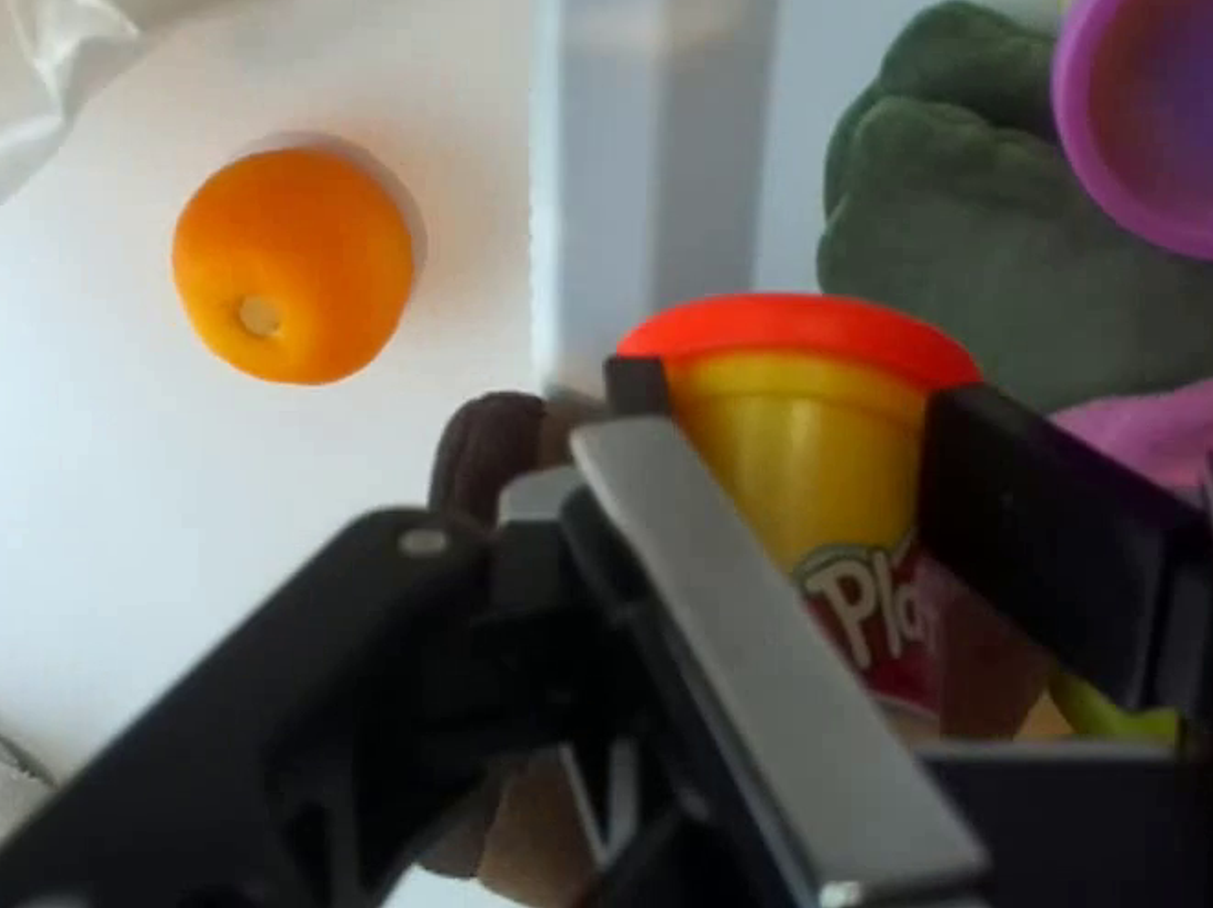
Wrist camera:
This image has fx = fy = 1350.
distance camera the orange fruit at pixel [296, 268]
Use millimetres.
about 409mm
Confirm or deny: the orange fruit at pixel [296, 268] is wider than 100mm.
no
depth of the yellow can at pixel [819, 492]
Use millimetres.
about 147mm
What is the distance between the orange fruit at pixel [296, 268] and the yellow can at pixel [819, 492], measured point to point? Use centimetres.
about 28.5cm
